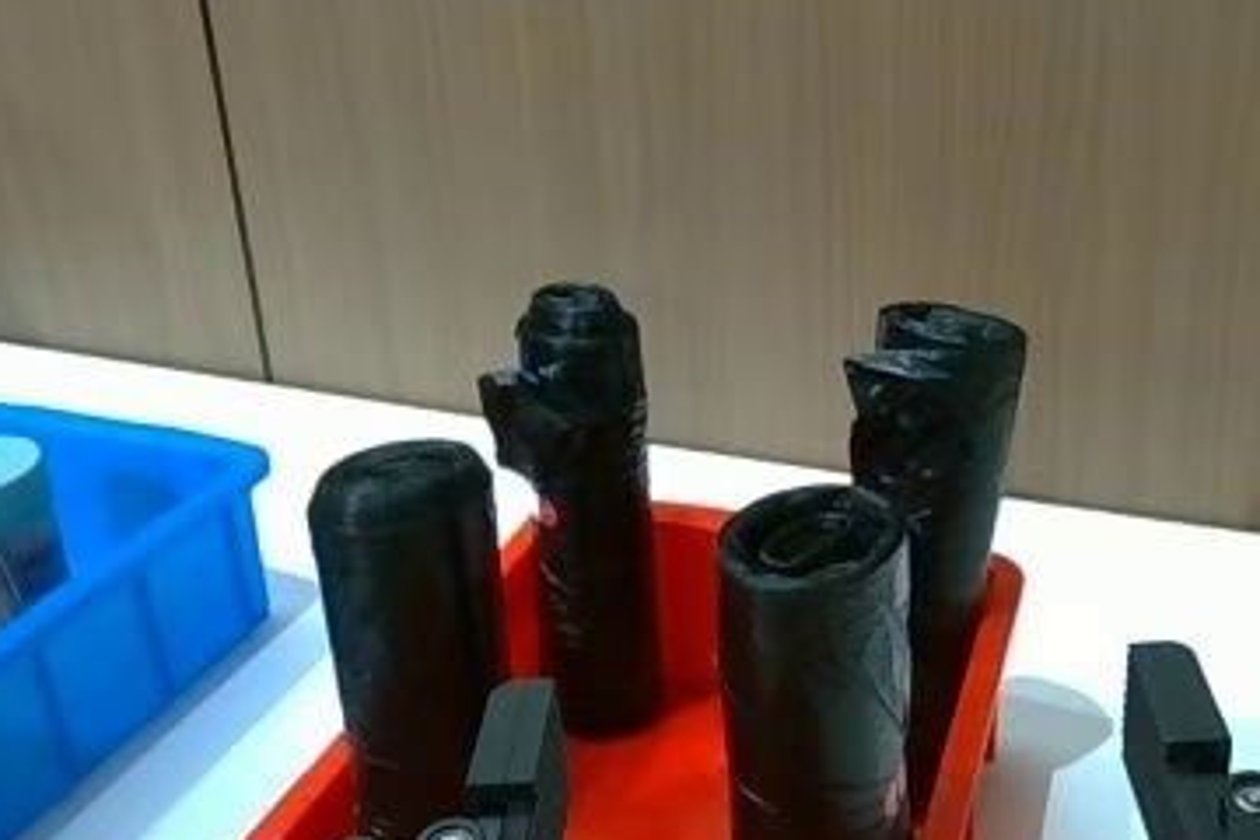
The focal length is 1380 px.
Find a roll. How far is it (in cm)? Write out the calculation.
Position in the image: (813, 663)
Edge pixels: (727, 740), (905, 738)
Size in pixels = √((905 - 727)² + (740 - 738)²) = 178 px
True size ≈ 4.2 cm
Distance = focal length × true size / size in pixels = 1380 × 4.2 / 178 = 32.6 cm
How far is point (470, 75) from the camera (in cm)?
65.6
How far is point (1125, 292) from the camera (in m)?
0.595
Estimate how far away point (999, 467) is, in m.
0.421
